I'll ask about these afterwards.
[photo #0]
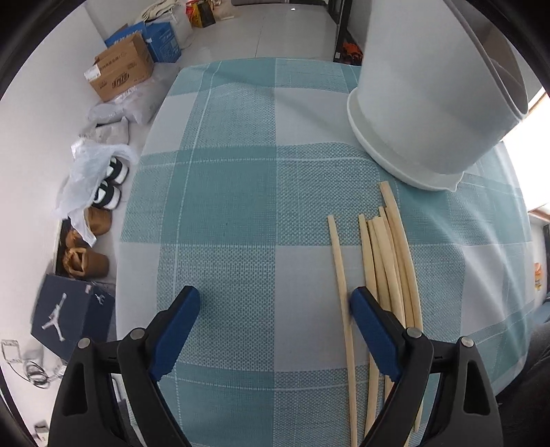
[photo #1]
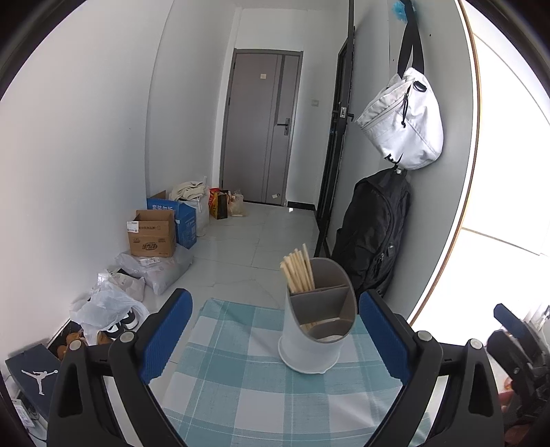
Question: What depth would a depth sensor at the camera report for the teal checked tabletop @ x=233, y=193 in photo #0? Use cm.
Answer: 13.1 centimeters

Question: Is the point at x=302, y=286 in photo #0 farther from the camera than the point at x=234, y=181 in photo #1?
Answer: No

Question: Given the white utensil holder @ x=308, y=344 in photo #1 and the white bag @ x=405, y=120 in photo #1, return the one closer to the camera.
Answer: The white utensil holder

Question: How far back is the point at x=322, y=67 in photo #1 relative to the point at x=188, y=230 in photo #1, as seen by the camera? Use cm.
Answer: 51.5 centimeters

